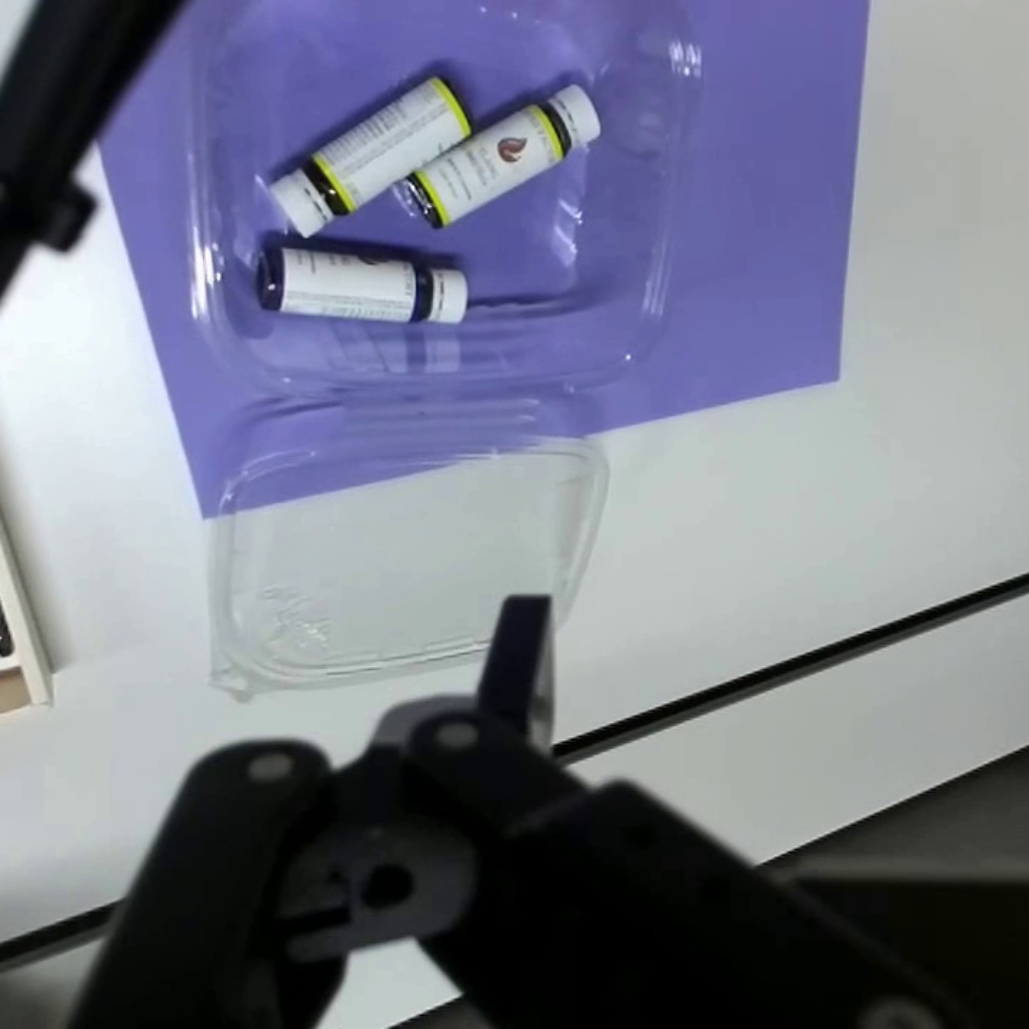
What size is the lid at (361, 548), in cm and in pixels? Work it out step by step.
Physical span ≈ 18.0 cm
Opposite edges: (213, 550), (590, 546)
Apparent span = √((590 - 213)² + (550 - 546)²) = 377 px
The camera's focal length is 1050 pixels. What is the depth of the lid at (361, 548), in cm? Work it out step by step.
Distance from the camera = focal length × physical span / apparent span = 1050 × 18.0 / 377 = 50.1 cm
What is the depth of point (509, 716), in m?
0.12
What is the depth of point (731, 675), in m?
0.63
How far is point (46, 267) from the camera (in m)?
0.37
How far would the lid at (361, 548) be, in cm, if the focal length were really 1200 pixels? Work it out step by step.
Distance from the camera = focal length × physical span / apparent span = 1200 × 18.0 / 377 = 57.3 cm
